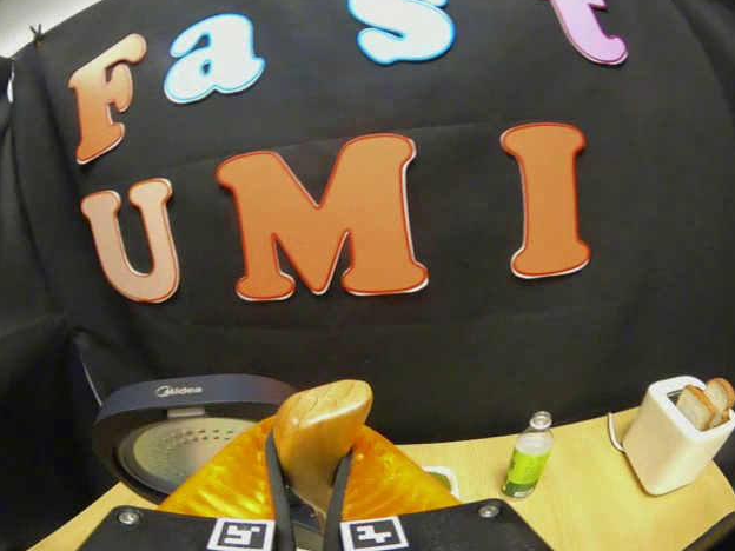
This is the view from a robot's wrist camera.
Operator: How far back from the lens is the spot at (139, 445)? Reply in plain English.
Robot: It's about 0.273 meters away.
Operator: If you measured from the camera, how much farther would the spot at (202, 330) be than the spot at (160, 127)? Reply in plain English.
Robot: By about 0.141 meters.
Operator: What's the straight distance from the spot at (202, 330) over to the spot at (61, 165)? Reply in plain English.
Robot: My estimate is 0.665 meters.
